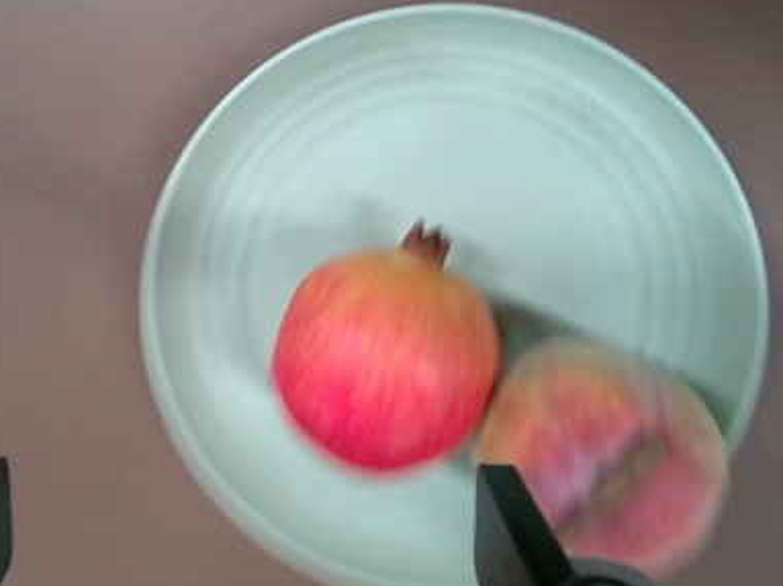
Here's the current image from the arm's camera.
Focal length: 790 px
Q1. What distance along the pointing axis separates the jaws from the pomegranate, in inches?
A1. ~3.6 in

Q2. Relative to the TCP, is the pomegranate off to the right?
A2. yes

Q3. Fingertips to the green plate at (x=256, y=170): how far, in inches?
A3. ~6.3 in

